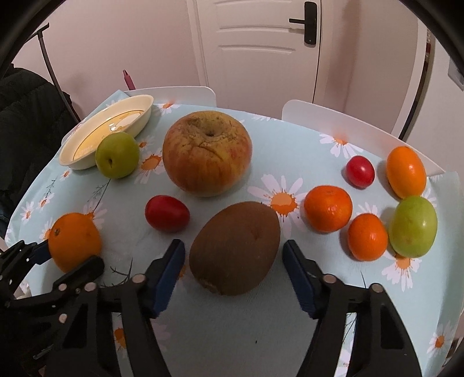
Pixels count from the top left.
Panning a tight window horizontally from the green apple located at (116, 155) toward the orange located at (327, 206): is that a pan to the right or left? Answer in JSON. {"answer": "right"}
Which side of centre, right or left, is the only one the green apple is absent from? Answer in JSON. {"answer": "right"}
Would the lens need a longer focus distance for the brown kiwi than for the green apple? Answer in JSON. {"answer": "no"}
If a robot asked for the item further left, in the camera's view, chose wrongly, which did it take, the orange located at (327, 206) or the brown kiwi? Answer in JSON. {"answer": "the orange"}
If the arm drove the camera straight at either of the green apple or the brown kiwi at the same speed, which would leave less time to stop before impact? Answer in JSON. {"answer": "the brown kiwi"}
